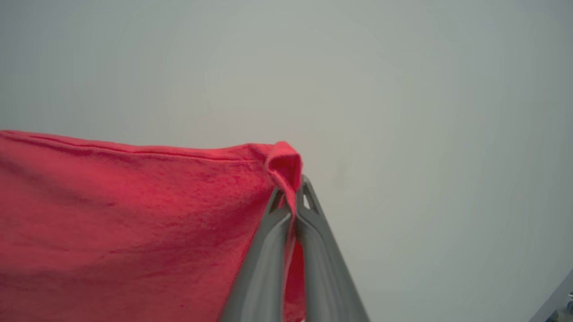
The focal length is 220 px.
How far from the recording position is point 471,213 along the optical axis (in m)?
0.31

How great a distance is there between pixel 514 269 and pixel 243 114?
484mm

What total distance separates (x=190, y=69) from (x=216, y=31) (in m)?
0.08

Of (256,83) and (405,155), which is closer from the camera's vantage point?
(405,155)

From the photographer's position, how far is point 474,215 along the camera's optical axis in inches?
12.13

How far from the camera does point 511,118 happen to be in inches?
12.34

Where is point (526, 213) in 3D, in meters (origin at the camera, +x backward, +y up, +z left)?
(-0.303, -0.077, -0.353)

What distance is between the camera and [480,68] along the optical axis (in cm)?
31.4

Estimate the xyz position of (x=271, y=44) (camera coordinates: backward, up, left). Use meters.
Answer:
(-0.359, 0.192, 0.022)

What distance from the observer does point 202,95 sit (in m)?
0.38

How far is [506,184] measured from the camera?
12.15 inches

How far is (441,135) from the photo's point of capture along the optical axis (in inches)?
12.78

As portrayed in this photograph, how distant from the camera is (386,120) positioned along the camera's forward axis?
333 millimetres

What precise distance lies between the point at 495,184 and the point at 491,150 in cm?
5.1

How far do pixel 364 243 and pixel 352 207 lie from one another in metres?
0.06
